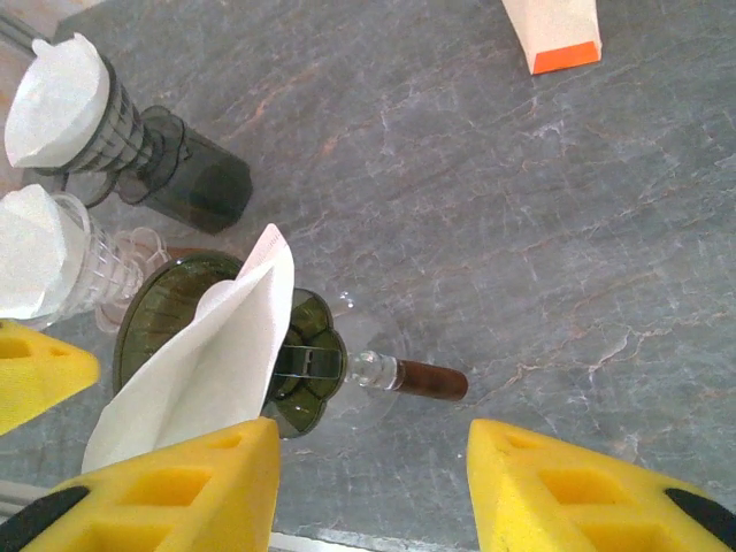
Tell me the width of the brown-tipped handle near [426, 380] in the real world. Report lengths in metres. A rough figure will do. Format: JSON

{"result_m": 0.02}

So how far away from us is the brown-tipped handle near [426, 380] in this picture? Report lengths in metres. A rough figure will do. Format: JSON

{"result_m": 0.29}

